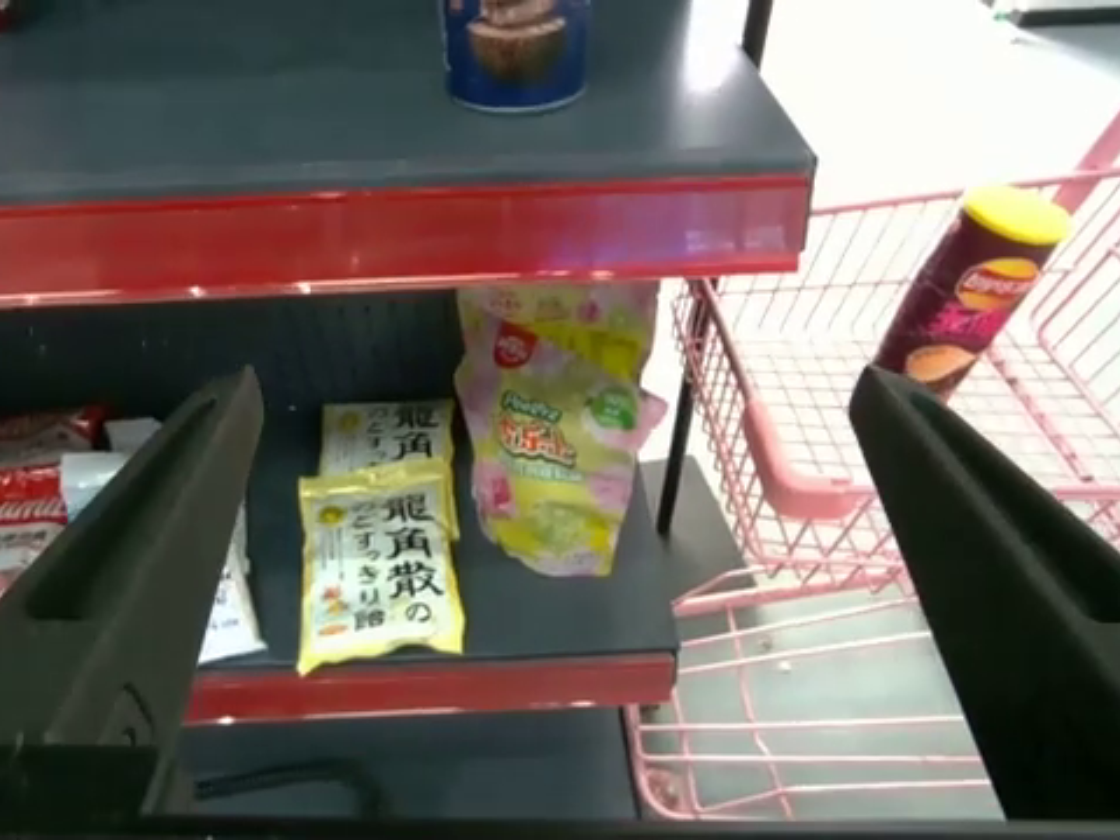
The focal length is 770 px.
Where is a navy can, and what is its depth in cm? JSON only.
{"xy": [514, 38], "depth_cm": 32.0}
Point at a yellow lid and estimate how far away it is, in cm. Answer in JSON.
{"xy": [1013, 211], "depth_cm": 51.6}
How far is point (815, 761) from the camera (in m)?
0.934
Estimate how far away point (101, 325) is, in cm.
69.1
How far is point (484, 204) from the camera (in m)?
0.302
